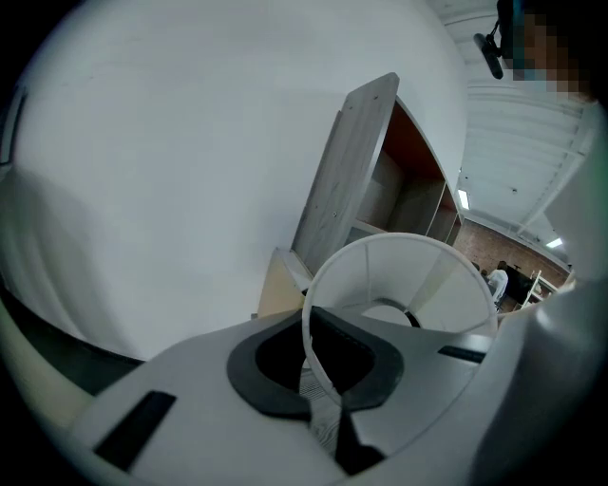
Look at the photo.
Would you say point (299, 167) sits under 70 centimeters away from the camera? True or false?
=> True.
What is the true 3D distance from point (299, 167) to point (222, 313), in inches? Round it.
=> 17 inches.
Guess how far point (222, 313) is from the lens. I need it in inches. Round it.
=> 13 inches.
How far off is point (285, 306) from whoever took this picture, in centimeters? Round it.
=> 26 centimeters.
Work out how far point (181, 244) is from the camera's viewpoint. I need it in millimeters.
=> 240 millimeters.
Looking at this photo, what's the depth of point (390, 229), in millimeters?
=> 455 millimeters.
